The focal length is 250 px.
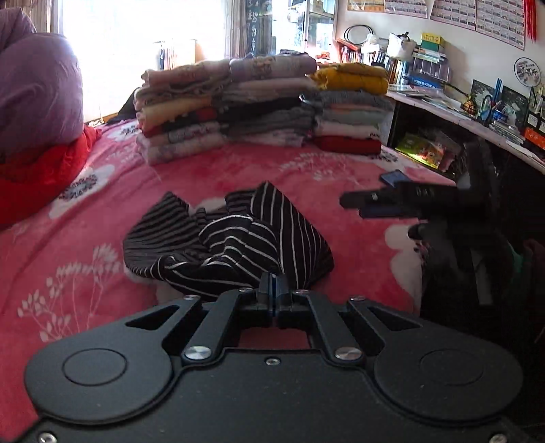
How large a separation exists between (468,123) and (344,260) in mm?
992

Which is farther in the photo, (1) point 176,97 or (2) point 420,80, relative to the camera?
(2) point 420,80

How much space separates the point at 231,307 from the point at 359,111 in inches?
25.27

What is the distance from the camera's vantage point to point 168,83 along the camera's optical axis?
46.5cm

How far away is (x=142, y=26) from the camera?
2.097 metres

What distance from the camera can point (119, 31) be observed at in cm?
195.9

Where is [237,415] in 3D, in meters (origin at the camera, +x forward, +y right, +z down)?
(0.040, -0.008, 0.040)

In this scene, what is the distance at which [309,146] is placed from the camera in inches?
26.76

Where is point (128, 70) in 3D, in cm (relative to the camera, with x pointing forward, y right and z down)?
(235.0, -180.6, -183.9)

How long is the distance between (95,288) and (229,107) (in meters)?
0.500

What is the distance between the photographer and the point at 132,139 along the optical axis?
2.341ft

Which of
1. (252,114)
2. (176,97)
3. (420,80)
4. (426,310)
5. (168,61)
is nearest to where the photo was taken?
(426,310)

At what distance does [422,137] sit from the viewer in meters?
1.177

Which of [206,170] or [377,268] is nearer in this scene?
[377,268]

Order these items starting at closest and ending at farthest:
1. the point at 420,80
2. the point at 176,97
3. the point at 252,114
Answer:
the point at 176,97 < the point at 252,114 < the point at 420,80

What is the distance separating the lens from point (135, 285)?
0.298 m

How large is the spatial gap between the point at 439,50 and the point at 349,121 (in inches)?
46.71

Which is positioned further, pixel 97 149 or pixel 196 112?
pixel 97 149

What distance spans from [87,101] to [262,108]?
118.55 inches

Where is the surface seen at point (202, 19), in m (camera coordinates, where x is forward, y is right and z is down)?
(2.407, -0.931, -2.561)

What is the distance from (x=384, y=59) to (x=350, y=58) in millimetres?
274

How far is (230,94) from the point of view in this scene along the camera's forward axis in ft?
1.837

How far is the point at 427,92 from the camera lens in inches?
43.08
